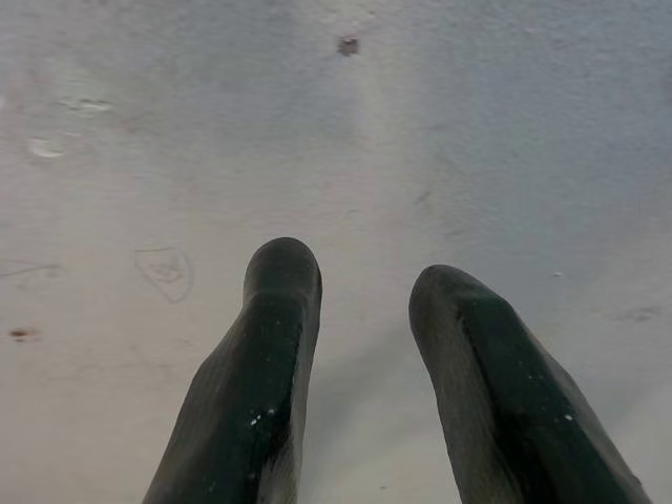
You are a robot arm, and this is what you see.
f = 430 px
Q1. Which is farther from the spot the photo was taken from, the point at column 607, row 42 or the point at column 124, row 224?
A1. the point at column 124, row 224

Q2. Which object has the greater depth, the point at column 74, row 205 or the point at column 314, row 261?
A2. the point at column 74, row 205

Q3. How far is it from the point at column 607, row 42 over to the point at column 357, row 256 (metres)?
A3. approx. 0.147 metres

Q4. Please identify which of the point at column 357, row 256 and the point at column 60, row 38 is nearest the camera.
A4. the point at column 60, row 38

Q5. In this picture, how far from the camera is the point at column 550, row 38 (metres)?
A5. approx. 0.170 metres

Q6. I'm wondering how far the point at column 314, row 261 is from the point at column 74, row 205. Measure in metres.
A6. approx. 0.164 metres

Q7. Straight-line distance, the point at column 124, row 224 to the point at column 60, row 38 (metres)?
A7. approx. 0.086 metres

